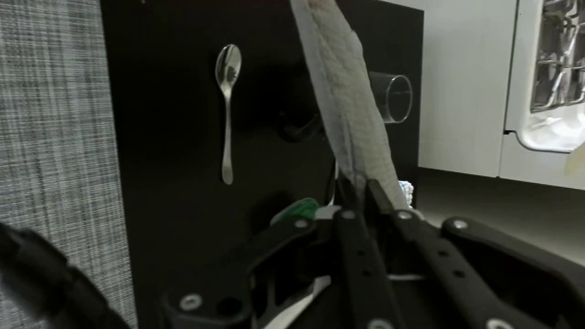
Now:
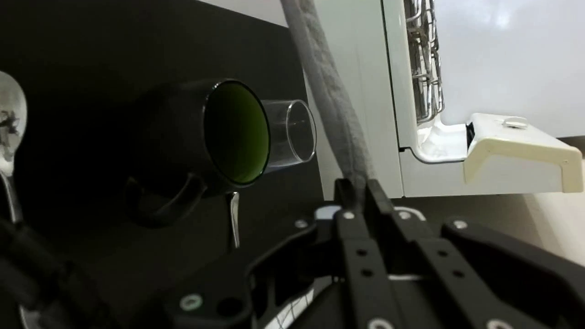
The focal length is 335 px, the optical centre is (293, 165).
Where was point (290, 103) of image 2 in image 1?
[394, 77]
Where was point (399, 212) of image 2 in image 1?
on the gripper
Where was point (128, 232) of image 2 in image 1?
[273, 145]
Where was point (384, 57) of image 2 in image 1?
[509, 40]
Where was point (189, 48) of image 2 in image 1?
hidden
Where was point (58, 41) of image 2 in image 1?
[257, 26]
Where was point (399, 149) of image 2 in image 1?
[504, 131]
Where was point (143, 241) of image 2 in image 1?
[280, 152]
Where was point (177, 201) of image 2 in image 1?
[305, 128]
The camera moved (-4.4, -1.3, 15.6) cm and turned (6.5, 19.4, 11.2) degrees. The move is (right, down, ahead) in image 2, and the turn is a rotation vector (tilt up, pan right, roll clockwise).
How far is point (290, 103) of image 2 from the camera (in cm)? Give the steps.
In image 1: (394, 77)
Lens distortion: small
With the camera's turn undone = (394, 77) rotated by (-6.5, -19.4, -11.2) degrees = (263, 113)
Parallax in x = 263 - 290 = -27 px
Pixels from centre = 263 - 293 = -30 px
Depth = (focal length × move right - pixels from centre × move ahead) / parallax = (335 × (-4.4) - (-30) × 15.6) / (-27) = (-1474 - (-468)) / (-27) = -1006 / (-27) = 37.3 cm
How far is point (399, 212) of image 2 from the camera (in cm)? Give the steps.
In image 1: it moves with the camera, so can't triangulate
Estimated depth ≈ 13.0 cm
